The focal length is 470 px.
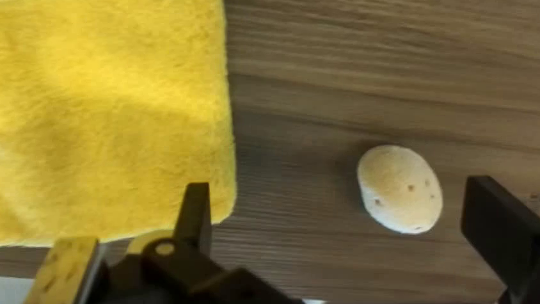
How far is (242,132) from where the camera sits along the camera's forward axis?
24.8 cm

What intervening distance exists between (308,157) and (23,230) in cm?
15.3

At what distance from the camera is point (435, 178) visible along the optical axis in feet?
0.852

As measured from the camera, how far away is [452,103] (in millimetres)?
242

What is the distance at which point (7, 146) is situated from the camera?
220 millimetres

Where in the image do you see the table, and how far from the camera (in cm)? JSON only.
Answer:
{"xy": [405, 50], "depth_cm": 22.4}

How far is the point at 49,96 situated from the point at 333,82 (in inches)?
5.25

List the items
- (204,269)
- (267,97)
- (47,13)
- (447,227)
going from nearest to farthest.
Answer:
(204,269) < (47,13) < (267,97) < (447,227)

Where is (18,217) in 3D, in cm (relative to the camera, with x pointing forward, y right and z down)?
(23.9, -12.7, 3.3)

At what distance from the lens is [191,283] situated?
100mm

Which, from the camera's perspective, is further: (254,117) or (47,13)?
(254,117)

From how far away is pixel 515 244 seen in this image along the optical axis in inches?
5.04

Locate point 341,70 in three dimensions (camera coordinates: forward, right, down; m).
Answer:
(0.229, 0.035, -0.040)

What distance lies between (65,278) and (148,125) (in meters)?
0.135

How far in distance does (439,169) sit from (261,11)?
13.7cm

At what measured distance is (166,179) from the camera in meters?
0.242

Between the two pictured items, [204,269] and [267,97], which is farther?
[267,97]

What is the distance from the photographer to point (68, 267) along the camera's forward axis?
0.341 ft
